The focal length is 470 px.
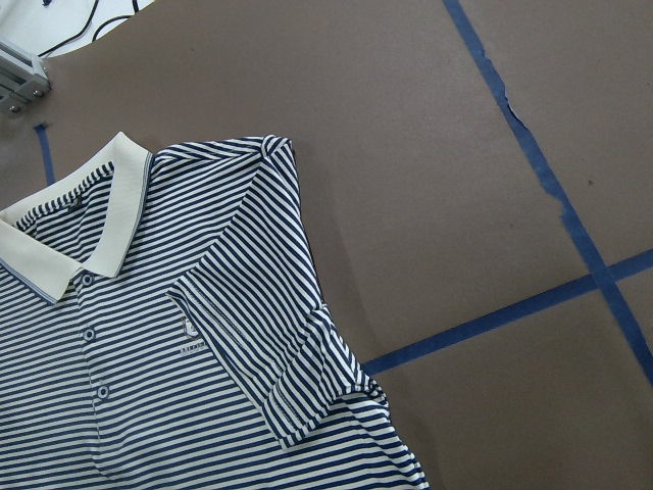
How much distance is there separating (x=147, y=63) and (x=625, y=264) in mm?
436

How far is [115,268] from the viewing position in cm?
40.8

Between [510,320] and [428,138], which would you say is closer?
[510,320]

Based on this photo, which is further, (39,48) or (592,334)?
(39,48)

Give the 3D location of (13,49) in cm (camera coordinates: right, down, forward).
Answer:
(-30.3, -18.7, 45.3)

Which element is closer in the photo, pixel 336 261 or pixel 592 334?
pixel 592 334

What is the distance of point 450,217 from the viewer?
0.33 metres

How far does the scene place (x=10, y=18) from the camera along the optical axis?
0.71 metres

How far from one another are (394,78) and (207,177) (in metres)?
0.17

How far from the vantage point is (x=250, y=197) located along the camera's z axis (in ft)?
1.22

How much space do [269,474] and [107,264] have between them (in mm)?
223

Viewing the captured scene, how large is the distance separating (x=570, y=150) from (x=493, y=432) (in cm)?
18.9

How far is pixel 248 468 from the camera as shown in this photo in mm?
342

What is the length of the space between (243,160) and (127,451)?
0.25 m

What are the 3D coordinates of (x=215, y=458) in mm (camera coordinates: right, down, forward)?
(-84, 161, 352)

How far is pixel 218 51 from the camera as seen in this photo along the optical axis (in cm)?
43.0

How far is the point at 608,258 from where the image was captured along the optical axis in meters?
0.29

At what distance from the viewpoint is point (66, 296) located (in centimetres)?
42.6

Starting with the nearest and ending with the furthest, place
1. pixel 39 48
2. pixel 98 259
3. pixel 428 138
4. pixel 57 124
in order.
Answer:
pixel 428 138, pixel 98 259, pixel 57 124, pixel 39 48

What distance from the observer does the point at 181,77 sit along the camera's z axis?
44.0 centimetres

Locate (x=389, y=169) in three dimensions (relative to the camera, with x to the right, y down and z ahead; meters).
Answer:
(0.046, -0.055, 0.353)

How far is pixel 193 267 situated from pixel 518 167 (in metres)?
0.26

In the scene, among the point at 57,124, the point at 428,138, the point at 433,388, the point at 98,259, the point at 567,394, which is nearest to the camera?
the point at 567,394
